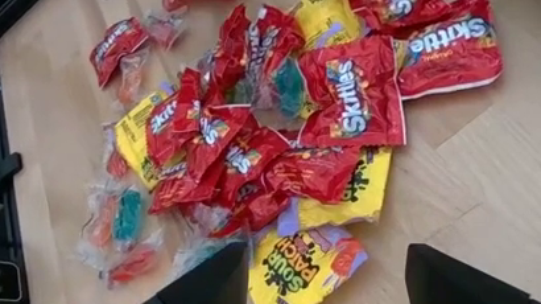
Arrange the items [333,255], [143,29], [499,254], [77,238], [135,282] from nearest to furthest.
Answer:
[499,254], [333,255], [135,282], [77,238], [143,29]

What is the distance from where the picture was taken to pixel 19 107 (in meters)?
0.559

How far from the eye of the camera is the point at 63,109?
0.507 m

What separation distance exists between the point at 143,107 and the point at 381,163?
0.768 ft

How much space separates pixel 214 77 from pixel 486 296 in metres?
0.310

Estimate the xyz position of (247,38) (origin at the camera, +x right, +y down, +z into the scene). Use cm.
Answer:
(-1.8, -9.1, 35.6)

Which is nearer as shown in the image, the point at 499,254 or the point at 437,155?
the point at 499,254

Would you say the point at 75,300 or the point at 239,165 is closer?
the point at 239,165

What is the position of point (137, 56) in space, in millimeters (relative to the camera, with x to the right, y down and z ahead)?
(-139, -100, 466)

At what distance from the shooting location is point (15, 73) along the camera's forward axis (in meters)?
0.602

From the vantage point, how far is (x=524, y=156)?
24.7 cm

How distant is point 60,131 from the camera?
493mm

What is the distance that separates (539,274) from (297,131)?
18.5 centimetres

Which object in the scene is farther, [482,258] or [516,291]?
[482,258]

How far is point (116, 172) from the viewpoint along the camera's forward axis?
0.410 m

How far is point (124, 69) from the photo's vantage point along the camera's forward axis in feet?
1.535

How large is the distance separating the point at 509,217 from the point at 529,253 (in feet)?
0.073

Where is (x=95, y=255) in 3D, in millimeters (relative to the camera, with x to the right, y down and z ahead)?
(-153, 91, 375)

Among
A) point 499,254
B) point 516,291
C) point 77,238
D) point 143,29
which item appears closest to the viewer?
point 516,291

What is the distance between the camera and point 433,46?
29.2 cm

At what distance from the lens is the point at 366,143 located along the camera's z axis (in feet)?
0.931

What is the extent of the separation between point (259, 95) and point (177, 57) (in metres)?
0.133

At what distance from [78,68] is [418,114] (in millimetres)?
410
